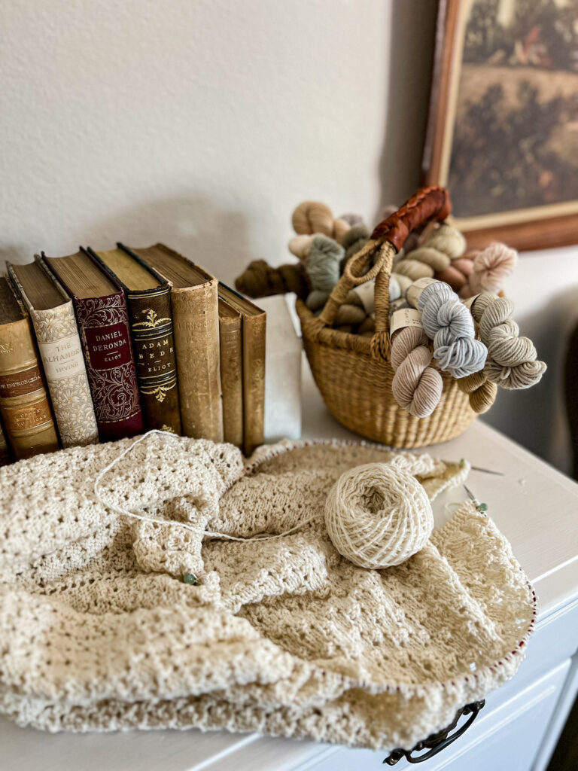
Input: Between the brown yarn skein located at (x=273, y=280) and the ball of white yarn, which is further from where the shot was taken?
Output: brown yarn skein
Input: which is nearer, the gray yarn skein located at (x=451, y=330) or the wicker basket
Output: gray yarn skein
Input: Give the depth of the leather bound book located at (x=193, y=339) relative to the camera. Measure in cm. Round it. Just the number.
Output: 64
Input: Not the length, the width: how wide is the wicker basket in cm? Round it. Just the number.
Output: 23
Input: width of the ball of white yarn in cm? Round it. Just the number.
Output: 9
Input: I'm curious how long the leather bound book located at (x=193, y=339) is. Measure in cm. Round it. Just the number.
Output: 19
